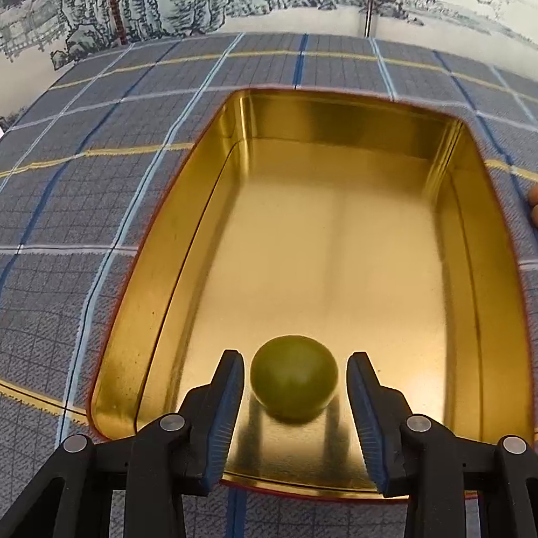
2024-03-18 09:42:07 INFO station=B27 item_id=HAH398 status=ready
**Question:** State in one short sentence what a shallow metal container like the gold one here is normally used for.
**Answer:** It is normally used for holding or storing small items.

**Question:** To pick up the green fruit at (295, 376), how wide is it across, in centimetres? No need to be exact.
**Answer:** 4cm

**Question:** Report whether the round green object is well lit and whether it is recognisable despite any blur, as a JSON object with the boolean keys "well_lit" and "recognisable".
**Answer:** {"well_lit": true, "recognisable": true}

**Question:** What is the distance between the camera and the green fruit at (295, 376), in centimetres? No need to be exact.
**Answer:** 13cm

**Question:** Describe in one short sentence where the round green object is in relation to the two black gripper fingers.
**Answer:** The round green object is between the two black gripper fingers.

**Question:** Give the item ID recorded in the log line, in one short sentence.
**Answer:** The item ID is HAH398.

